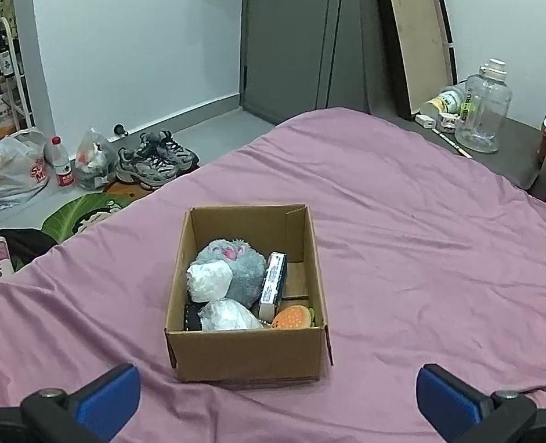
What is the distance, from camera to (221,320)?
0.44 meters

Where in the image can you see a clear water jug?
[482, 105]

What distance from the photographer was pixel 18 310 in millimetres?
498

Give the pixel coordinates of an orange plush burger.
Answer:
(292, 318)

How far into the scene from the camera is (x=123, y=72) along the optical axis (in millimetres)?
1508

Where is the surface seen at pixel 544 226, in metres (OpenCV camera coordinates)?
(0.481, -0.002, 0.660)

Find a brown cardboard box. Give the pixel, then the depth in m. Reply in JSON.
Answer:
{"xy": [247, 357], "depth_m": 0.403}

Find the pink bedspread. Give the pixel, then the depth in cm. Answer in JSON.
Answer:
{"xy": [430, 256], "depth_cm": 60.2}

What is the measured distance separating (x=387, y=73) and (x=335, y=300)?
731 mm

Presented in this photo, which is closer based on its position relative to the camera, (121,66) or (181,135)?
(121,66)

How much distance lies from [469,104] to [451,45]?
0.38 metres

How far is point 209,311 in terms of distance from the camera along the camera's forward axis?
448 mm

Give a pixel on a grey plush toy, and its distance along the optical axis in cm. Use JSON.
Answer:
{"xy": [234, 268], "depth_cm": 48.7}

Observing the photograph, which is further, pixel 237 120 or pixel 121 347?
pixel 237 120

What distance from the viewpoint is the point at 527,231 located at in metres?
0.66

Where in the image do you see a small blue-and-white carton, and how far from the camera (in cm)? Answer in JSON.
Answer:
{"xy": [274, 284], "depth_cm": 48.4}

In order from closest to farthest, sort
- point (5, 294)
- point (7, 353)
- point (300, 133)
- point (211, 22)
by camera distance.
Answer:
point (7, 353)
point (5, 294)
point (300, 133)
point (211, 22)

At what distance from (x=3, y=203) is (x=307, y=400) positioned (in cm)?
142.0

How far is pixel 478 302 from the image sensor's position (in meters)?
0.53

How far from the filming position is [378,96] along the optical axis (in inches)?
41.28

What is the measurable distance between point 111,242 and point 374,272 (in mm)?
381

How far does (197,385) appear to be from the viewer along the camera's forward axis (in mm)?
424

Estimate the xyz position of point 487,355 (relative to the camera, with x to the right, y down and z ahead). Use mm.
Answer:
(260, 157, 459)
